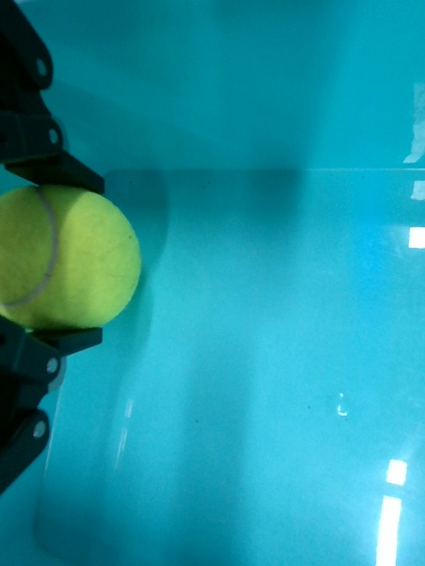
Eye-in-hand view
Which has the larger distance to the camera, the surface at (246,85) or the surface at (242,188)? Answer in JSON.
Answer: {"result": "surface at (242,188)"}
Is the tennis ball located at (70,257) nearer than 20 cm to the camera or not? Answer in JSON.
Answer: {"result": true}
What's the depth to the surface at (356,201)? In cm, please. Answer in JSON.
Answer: {"result_cm": 16.2}
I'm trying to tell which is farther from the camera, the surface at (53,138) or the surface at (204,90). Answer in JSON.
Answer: {"result": "surface at (204,90)"}
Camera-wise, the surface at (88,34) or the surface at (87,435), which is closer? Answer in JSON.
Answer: {"result": "surface at (88,34)"}
